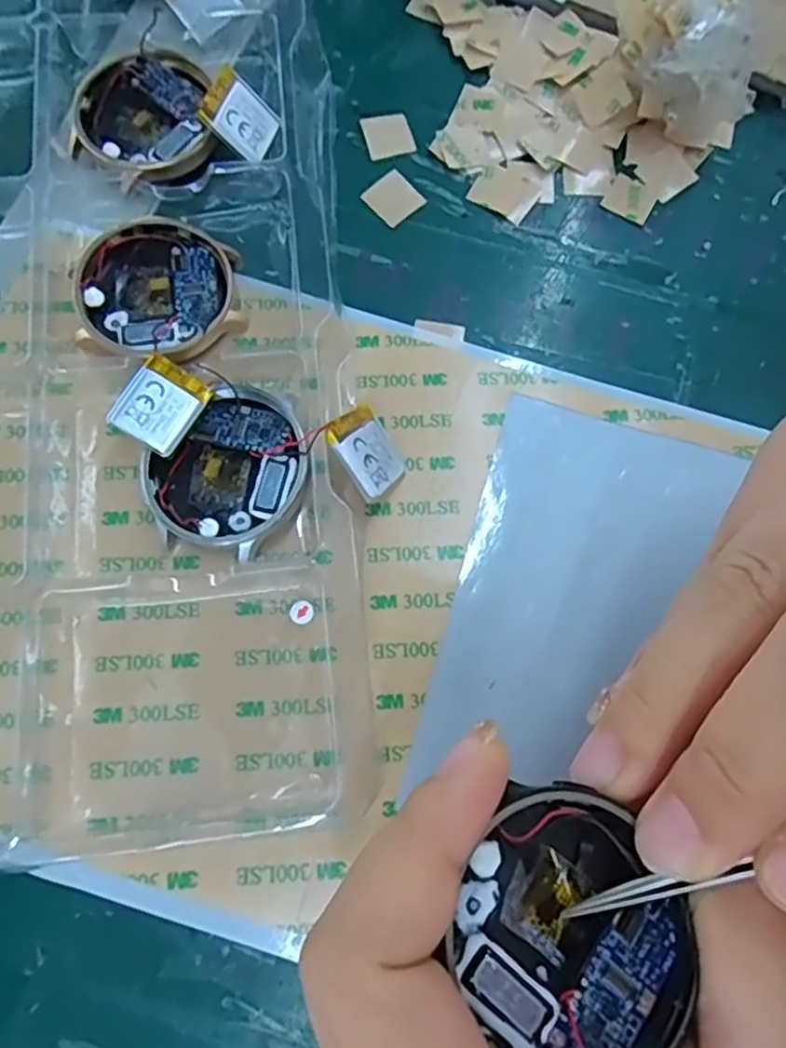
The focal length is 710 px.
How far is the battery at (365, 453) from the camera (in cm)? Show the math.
Edge pixels: (341, 415), (389, 489)
Physical span ≈ 2.4 cm
Apparent span = √((389 − 341)² + (489 − 415)²) = 88 px
Depth = focal length × physical span / apparent span = 710 × 2.4 / 88 = 19.4 cm
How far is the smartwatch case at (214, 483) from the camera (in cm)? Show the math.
Edge pixels: (164, 535), (294, 419)
Physical span ≈ 4.7 cm
Apparent span = √((294 − 164)² + (535 − 419)²) = 174 px
Depth = focal length × physical span / apparent span = 710 × 4.7 / 174 = 19.2 cm
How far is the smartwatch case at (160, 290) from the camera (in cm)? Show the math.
Edge pixels: (73, 290), (235, 290)
Physical span ≈ 4.7 cm
Apparent span = 235 − 73 = 162 px
Depth = focal length × physical span / apparent span = 710 × 4.7 / 162 = 20.6 cm
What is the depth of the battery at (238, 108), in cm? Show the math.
Edge pixels: (209, 87), (270, 148)
Physical span ≈ 2.6 cm
Apparent span = √((270 − 209)² + (148 − 87)²) = 86 px
Depth = focal length × physical span / apparent span = 710 × 2.6 / 86 = 21.5 cm
